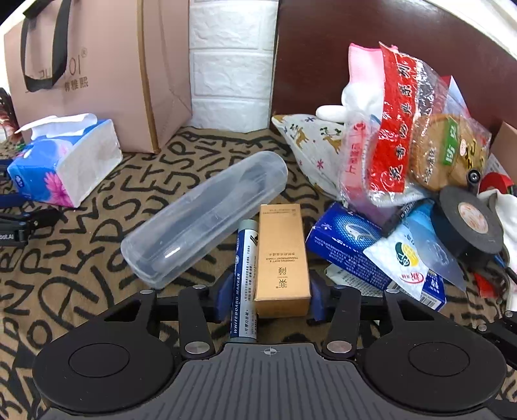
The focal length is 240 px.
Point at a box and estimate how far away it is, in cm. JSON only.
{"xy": [282, 292], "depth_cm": 11.9}
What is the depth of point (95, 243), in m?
0.171
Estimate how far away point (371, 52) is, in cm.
22.4
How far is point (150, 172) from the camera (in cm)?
24.3
